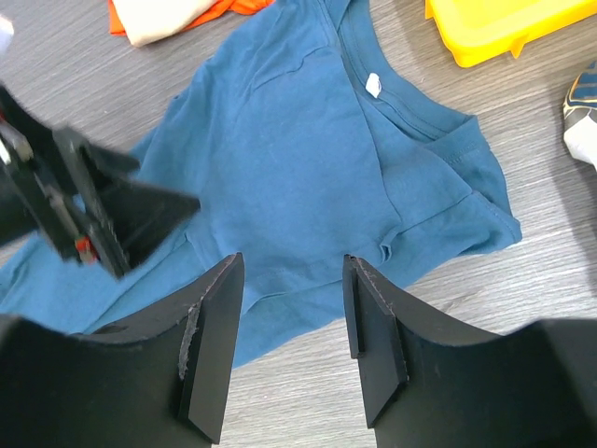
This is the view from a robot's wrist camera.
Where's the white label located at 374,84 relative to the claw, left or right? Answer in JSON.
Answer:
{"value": "right"}
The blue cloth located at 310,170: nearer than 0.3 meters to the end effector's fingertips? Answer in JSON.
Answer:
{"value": true}
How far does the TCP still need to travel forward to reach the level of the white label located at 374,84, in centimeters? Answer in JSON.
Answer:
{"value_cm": 20.3}
